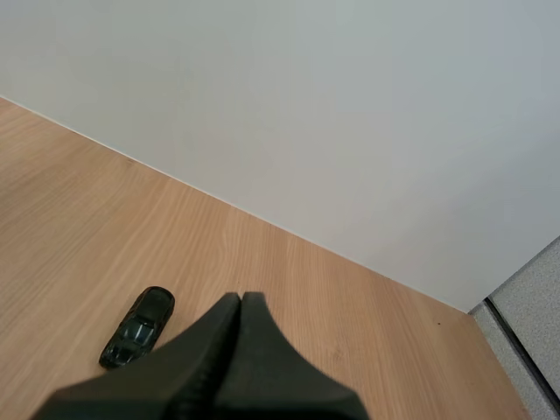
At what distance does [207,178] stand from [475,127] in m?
0.320

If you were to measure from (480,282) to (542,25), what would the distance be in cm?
34.2

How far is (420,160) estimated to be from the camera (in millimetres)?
405

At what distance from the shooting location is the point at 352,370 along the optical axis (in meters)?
0.326

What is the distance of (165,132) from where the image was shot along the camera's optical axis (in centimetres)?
39.2

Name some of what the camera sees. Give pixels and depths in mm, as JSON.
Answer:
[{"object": "small black toy car", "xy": [138, 327], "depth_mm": 232}]

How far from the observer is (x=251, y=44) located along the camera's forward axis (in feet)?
1.110

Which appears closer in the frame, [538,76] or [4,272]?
[4,272]

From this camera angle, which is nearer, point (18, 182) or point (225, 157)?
point (18, 182)

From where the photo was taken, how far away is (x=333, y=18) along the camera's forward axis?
32.4 cm

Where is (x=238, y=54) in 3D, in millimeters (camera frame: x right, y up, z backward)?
(-45, 162, -344)

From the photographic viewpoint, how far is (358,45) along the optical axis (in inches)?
13.28

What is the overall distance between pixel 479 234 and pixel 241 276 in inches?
13.12

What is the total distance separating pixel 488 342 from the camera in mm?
504

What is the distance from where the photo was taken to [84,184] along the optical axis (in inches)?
13.28

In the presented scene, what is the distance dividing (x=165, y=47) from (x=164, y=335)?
277 millimetres

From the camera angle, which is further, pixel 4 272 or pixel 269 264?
pixel 269 264

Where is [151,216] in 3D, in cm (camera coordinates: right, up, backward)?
(-13.5, -0.3, -35.0)
